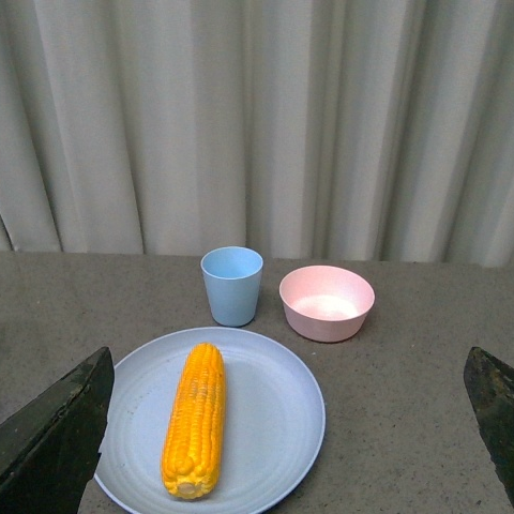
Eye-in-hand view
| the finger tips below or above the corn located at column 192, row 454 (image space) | above |
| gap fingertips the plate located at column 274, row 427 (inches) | 13.5 |
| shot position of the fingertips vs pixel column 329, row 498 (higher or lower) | higher |
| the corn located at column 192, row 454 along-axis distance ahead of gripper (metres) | 0.139 |
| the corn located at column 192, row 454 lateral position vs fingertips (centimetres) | left 5.1 |
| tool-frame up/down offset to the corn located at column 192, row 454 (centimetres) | down 23.1 |
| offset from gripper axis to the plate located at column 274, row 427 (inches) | right 0.8 / down 10.9 |
